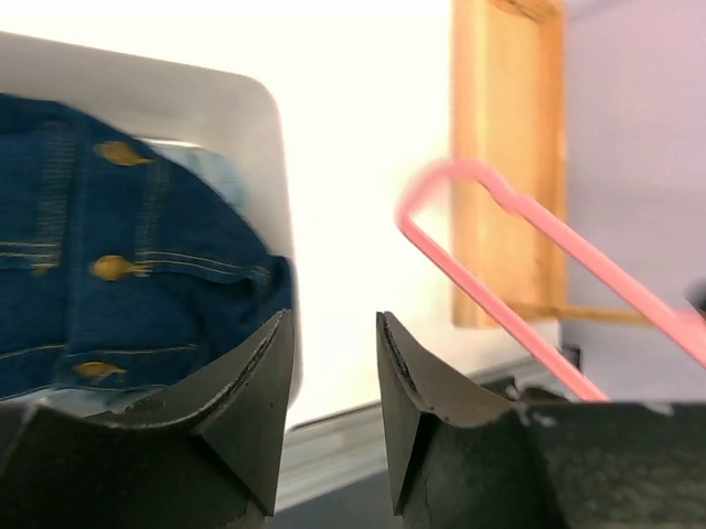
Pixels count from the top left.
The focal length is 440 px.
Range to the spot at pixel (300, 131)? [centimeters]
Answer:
~52.8 centimeters
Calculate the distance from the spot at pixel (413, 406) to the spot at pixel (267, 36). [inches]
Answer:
~21.0 inches
